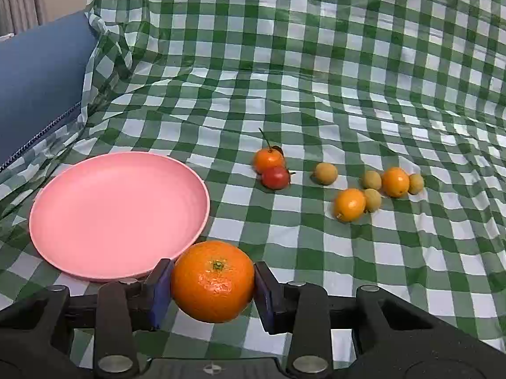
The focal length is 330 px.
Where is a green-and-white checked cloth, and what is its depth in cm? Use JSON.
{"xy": [350, 49], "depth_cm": 58.2}
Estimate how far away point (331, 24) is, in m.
0.566
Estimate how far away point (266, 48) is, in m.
0.610
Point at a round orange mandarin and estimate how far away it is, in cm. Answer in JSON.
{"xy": [213, 281], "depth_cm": 11.8}
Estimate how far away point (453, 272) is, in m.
0.286
